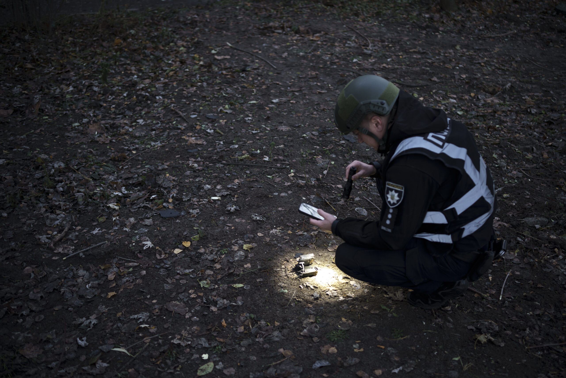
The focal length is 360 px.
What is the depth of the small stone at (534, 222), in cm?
411.7
